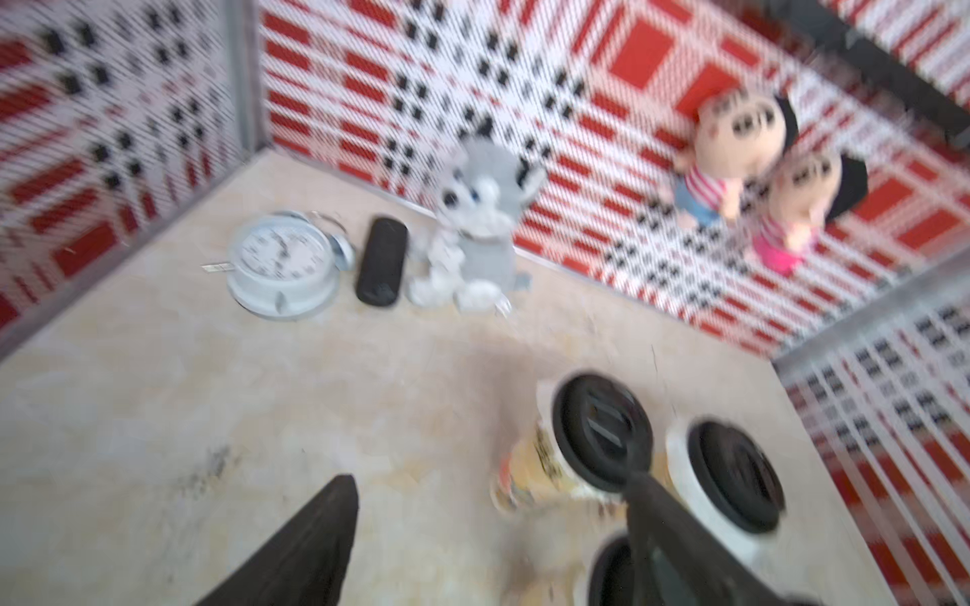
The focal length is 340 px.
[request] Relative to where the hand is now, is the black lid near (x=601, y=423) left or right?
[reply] right
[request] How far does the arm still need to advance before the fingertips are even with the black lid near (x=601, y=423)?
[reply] 12.6 centimetres
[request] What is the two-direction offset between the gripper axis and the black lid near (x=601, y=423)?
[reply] 8.3 centimetres to the right / 10.5 centimetres down
